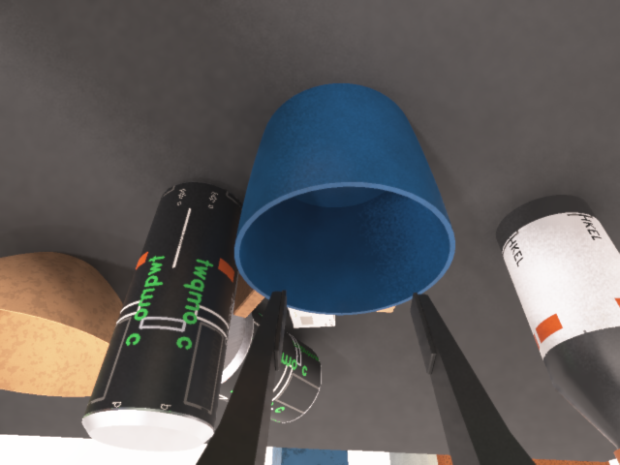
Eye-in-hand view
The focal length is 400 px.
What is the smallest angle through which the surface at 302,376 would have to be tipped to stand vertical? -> ~18°
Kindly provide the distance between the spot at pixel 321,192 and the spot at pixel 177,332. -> ~11.3 cm
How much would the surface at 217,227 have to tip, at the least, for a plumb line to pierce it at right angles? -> ~90°
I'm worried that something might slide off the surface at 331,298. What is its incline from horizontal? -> ~89°
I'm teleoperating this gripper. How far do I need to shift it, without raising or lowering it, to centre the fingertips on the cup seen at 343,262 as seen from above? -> ~1.5 cm
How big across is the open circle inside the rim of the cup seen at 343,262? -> ~8.9 cm
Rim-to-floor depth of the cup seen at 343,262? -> ~7.1 cm
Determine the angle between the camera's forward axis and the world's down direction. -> ~50°
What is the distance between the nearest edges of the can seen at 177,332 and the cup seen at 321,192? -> ~2.0 cm
